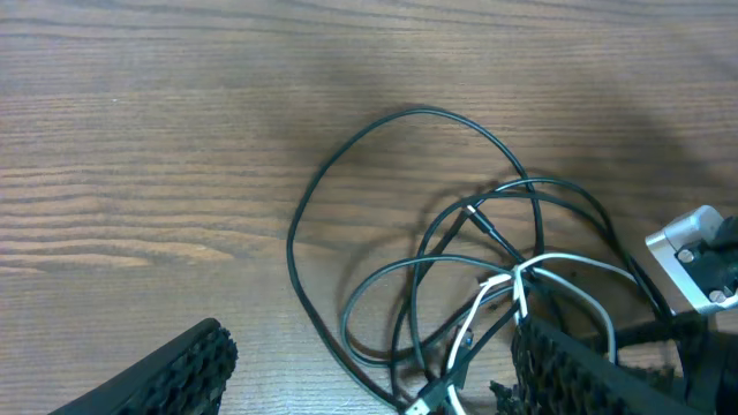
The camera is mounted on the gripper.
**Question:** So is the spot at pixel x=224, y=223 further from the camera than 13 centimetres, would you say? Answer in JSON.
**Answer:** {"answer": true}

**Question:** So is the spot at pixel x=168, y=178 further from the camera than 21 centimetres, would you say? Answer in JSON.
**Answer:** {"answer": true}

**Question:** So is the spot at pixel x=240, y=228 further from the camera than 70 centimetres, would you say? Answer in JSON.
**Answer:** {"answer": false}

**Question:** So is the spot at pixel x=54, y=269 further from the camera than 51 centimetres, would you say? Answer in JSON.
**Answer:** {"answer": false}

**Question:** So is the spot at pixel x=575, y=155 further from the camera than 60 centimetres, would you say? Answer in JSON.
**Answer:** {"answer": false}

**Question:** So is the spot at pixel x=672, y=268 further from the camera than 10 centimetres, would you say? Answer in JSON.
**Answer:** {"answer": true}

